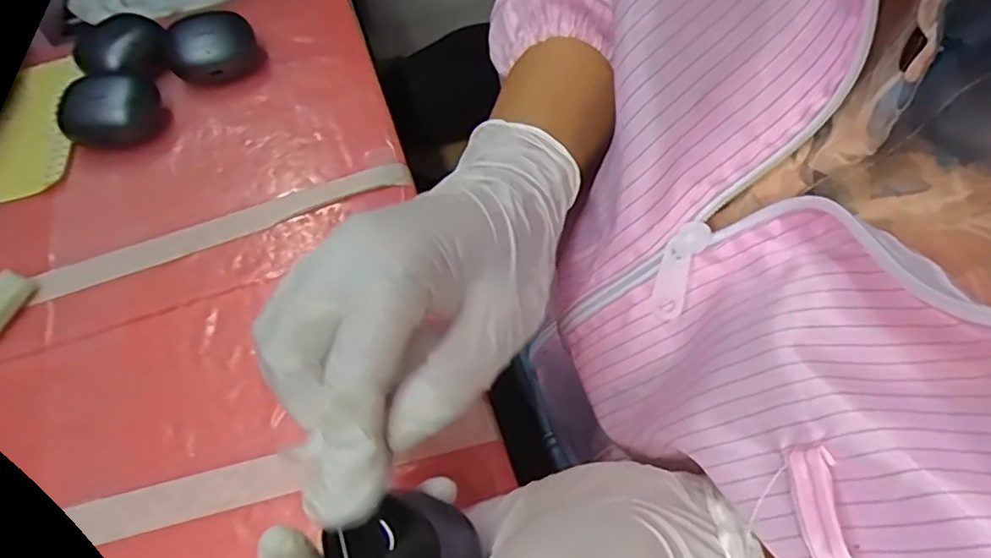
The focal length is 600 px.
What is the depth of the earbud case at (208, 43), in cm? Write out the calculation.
Opposite edges: (165, 50), (262, 51)
Actual size ~ 6.3 cm
Apparent size = sqrt((262 - 165)**2 + (51 - 50)**2) = 97 px
Depth = focal length * actual size / apparent size = 600 * 6.3 / 97 = 39.0 cm
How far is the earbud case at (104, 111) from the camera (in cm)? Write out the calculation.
Opposite edges: (57, 112), (165, 112)
Actual size ~ 6.5 cm
Apparent size = 165 - 57 = 108 px
Depth = focal length * actual size / apparent size = 600 * 6.5 / 108 = 36.1 cm
